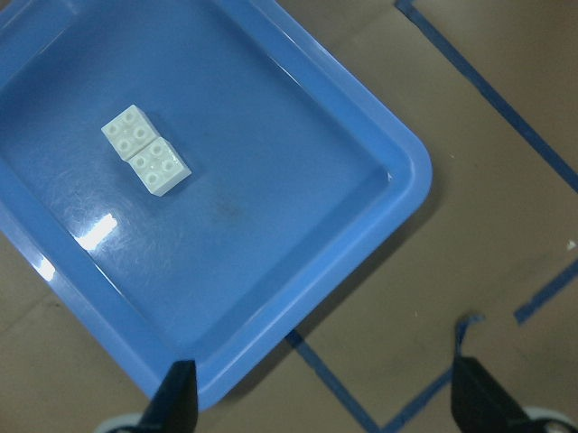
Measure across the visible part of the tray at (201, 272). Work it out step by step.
Actual span ≈ 26.3 cm
Opposite edges: (41, 273), (297, 24)
Span in pixels = √((297 - 41)² + (273 - 24)²) = 357 px
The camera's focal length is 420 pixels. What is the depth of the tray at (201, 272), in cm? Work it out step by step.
Distance from the camera = focal length × actual span / span in pixels = 420 × 26.3 / 357 = 30.9 cm
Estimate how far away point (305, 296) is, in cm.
28.9
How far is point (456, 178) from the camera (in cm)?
31.8
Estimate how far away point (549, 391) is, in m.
0.301
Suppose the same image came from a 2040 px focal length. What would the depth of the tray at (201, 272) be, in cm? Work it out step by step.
Distance from the camera = focal length × actual span / span in pixels = 2040 × 26.3 / 357 = 150.3 cm
